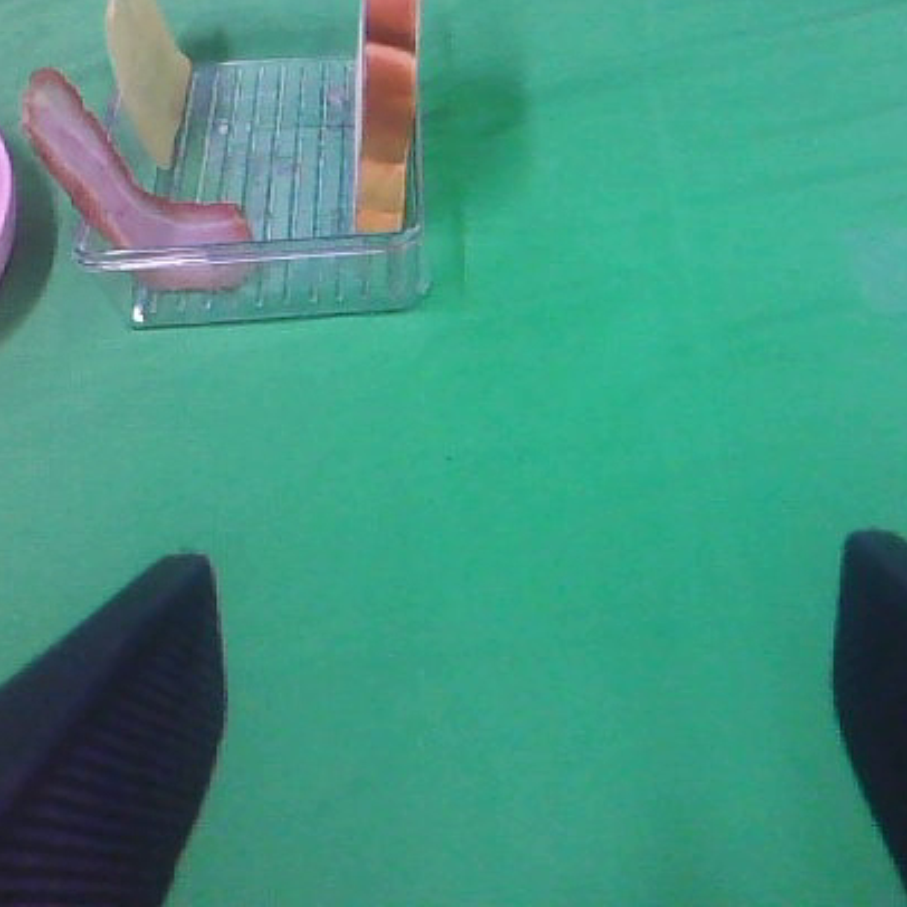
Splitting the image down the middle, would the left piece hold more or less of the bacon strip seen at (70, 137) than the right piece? More.
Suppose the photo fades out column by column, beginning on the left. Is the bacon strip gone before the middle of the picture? Yes.
